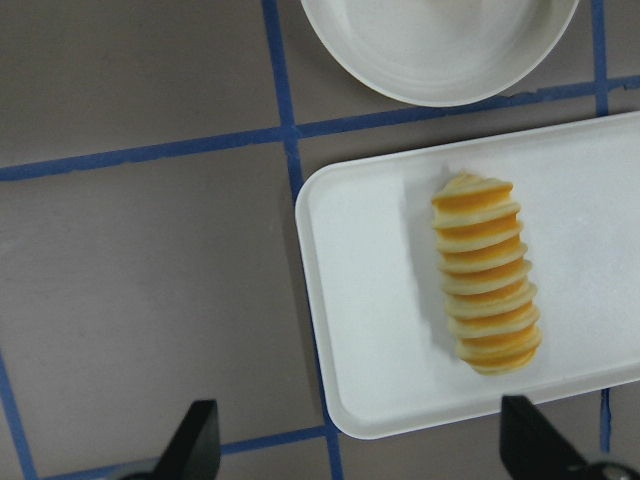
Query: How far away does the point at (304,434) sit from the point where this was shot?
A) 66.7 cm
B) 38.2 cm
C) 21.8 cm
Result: B) 38.2 cm
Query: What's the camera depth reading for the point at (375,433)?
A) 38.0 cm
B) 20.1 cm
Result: A) 38.0 cm
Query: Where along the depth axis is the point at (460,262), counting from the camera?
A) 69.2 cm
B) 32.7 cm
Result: B) 32.7 cm
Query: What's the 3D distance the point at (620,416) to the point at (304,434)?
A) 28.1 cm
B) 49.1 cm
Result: A) 28.1 cm
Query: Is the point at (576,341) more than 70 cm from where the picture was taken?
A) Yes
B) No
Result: B) No
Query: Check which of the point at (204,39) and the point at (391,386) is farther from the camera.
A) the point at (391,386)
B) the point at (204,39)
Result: A) the point at (391,386)
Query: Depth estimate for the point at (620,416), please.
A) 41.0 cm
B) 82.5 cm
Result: A) 41.0 cm
